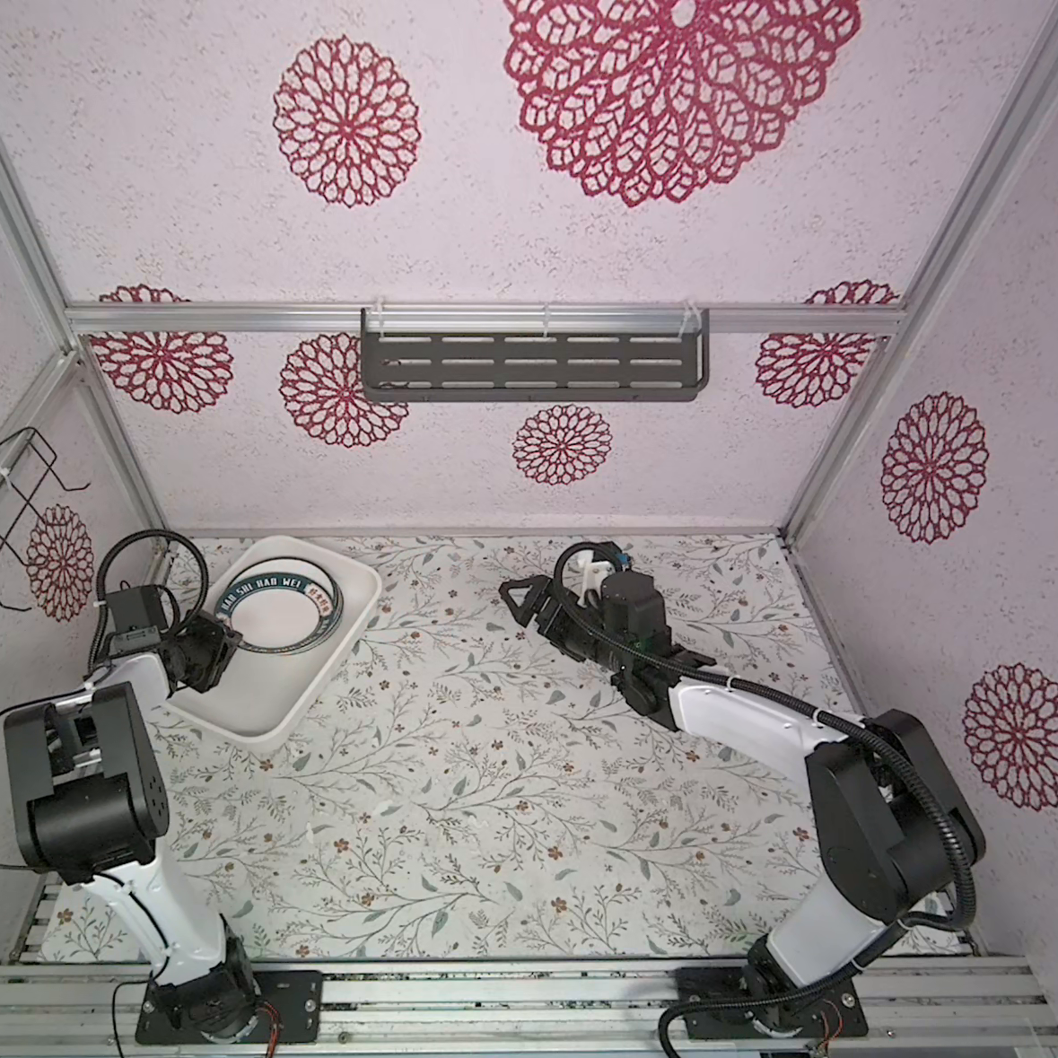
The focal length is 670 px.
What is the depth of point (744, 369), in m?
1.044
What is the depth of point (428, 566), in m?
1.196
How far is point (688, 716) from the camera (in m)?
0.653
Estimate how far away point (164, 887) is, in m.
0.556
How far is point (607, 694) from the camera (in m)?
1.025
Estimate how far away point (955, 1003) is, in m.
0.772
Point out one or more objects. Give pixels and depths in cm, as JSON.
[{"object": "aluminium base rail", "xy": [923, 1008], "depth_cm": 77.1}]
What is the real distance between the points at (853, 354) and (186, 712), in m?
1.124
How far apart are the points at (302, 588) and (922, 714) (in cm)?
94.7
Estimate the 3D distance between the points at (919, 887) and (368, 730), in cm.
68.7
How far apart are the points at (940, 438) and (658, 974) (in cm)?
81.0
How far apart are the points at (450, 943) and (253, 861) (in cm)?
27.2
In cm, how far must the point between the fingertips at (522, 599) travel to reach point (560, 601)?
11.1
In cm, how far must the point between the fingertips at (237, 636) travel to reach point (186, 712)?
13.4
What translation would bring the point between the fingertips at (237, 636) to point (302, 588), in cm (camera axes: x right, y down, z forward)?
7.7, -7.3, 9.2
